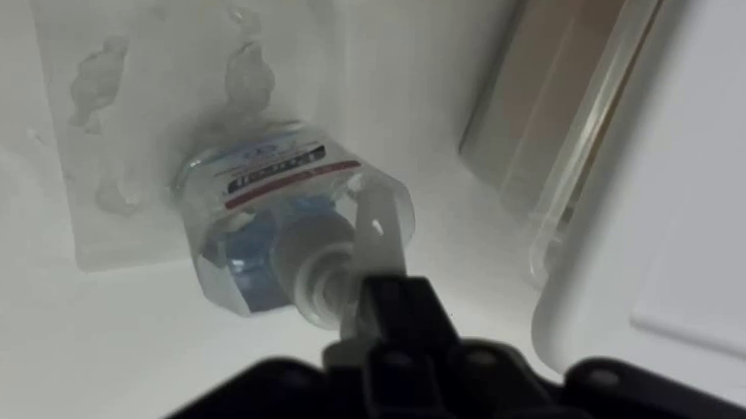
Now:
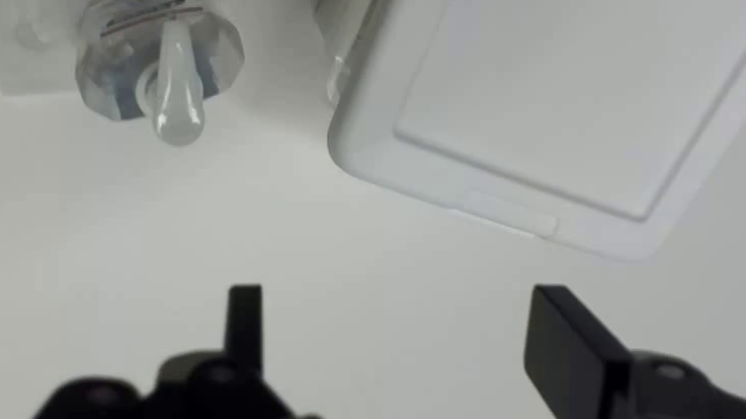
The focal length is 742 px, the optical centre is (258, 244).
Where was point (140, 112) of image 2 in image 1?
[285, 304]
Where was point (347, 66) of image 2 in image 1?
[558, 237]
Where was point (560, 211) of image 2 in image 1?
out of view
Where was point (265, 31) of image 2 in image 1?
[399, 176]
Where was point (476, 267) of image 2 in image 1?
out of view
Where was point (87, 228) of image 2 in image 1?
out of view
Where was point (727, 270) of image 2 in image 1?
out of view
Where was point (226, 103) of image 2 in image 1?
hidden
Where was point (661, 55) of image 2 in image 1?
out of view
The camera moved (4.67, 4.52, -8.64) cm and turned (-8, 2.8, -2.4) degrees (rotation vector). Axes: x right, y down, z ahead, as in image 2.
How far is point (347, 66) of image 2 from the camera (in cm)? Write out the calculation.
Match in image 1: (558, 237)
Lens distortion: small
Corrected for the turn = (558, 237) rotated by (8, -2.8, 2.4) degrees = (521, 145)
Parallax in x = 521 - 347 = 174 px
Pixels from centre = 521 - 258 = 263 px
Depth = (focal length * move right - pixels from centre * move ahead) / parallax = (742 * 4.67 - 263 * (-8.64)) / 174 = (3465.14 - (-2272.32)) / 174 = 5737.46 / 174 = 33.0 cm
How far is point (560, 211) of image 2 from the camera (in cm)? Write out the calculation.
Match in image 1: out of view, so can't triangulate
Depth ≈ 37.3 cm
